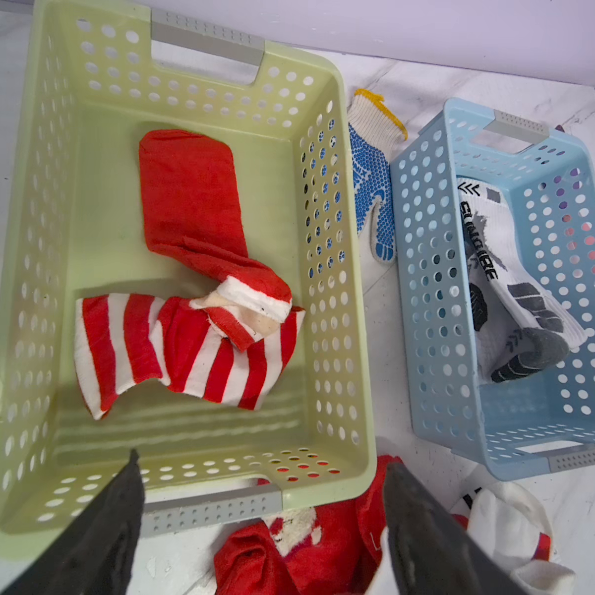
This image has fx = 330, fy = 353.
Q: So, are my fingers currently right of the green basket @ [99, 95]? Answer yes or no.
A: yes
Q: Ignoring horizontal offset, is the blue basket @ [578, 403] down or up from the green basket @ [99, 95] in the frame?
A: down
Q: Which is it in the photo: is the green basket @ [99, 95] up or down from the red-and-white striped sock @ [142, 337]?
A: up
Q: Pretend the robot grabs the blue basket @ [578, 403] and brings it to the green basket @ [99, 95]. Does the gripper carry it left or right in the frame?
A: left
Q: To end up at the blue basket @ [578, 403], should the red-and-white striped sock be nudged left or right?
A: right
